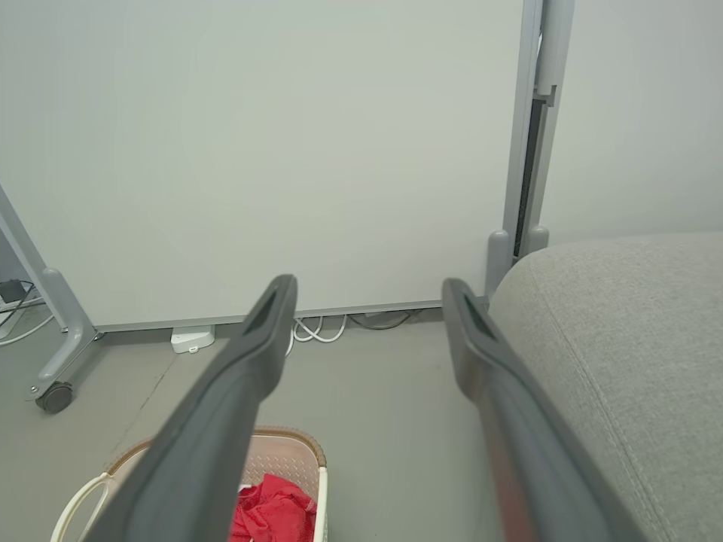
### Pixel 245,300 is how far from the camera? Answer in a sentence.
Along the camera's viewing axis, pixel 245,300 is 81.8 centimetres out.

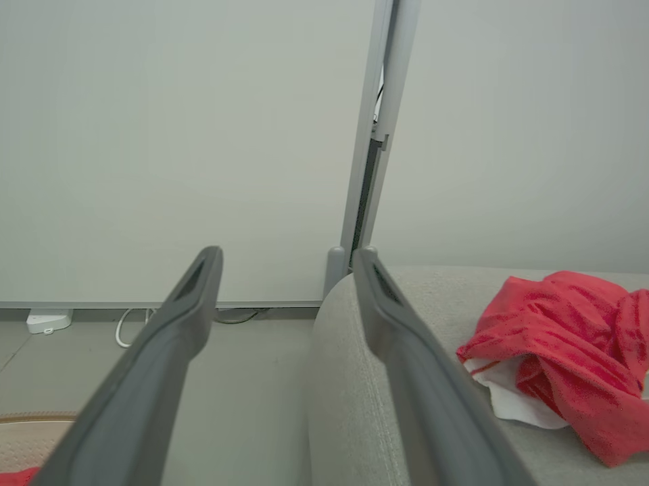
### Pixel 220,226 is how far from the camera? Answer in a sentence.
Along the camera's viewing axis, pixel 220,226 is 70.0 centimetres out.

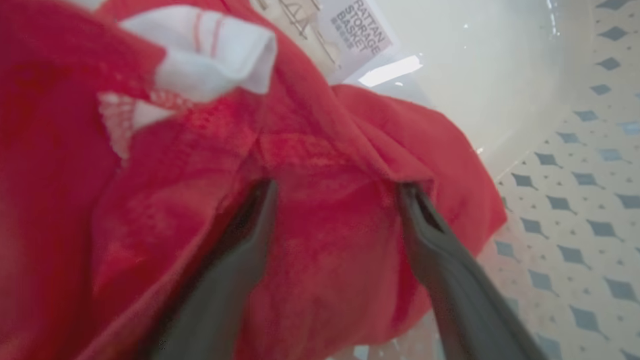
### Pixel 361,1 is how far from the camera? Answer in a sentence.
Along the camera's viewing axis, pixel 361,1 is 11.5 centimetres out.

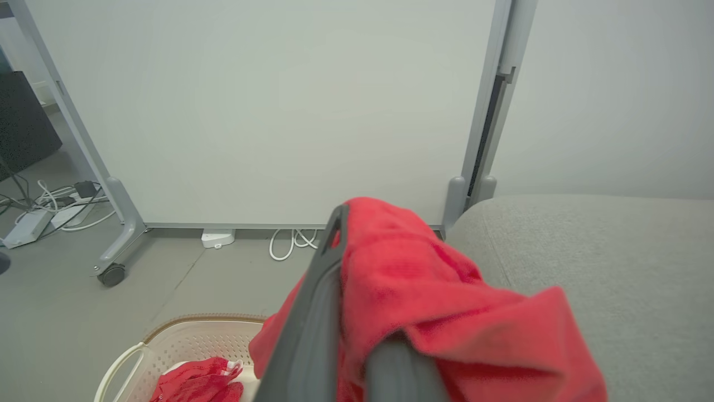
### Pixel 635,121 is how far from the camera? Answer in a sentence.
Along the camera's viewing axis, pixel 635,121 is 58.4 centimetres out.

